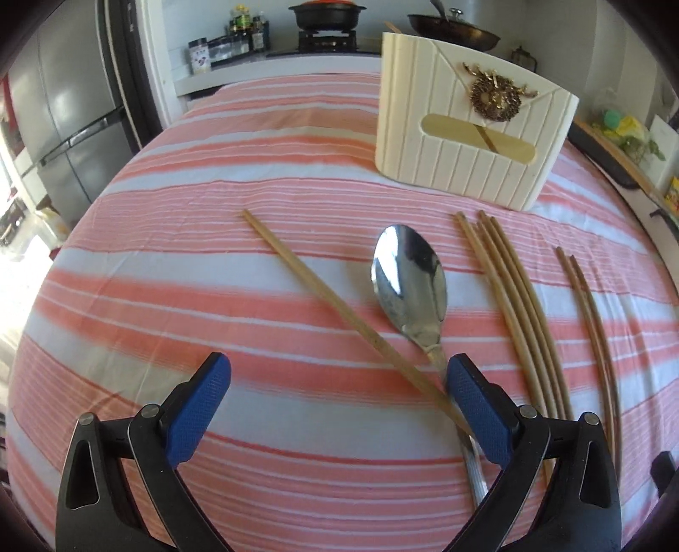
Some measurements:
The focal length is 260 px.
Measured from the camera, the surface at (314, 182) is 202 millimetres away.
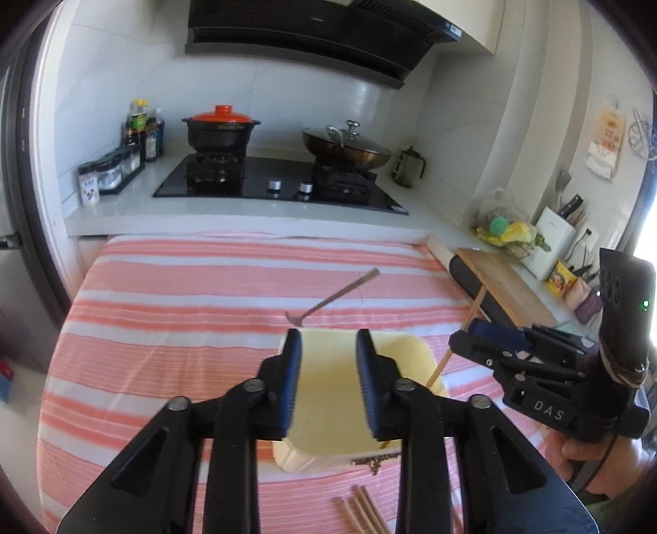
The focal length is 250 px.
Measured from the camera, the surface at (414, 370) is 255 millimetres away.
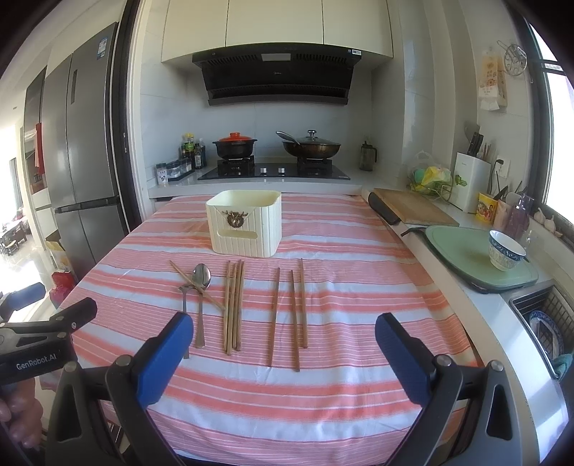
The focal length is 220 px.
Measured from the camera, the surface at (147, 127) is 831 millimetres away.
